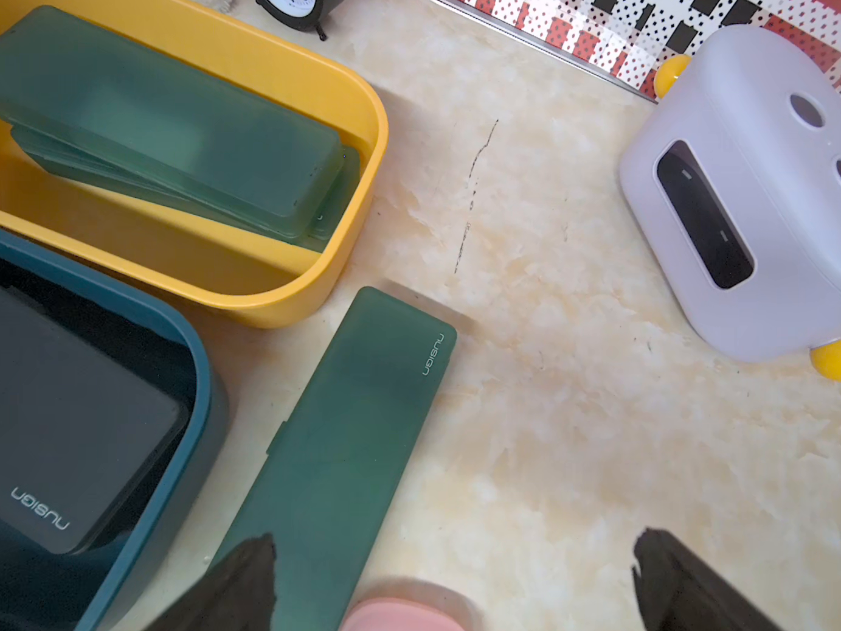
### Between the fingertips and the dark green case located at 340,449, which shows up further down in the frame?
the fingertips

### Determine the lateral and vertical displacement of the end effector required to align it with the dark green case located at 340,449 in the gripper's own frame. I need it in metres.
left 0.064 m, down 0.068 m

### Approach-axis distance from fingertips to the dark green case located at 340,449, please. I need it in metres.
0.116 m

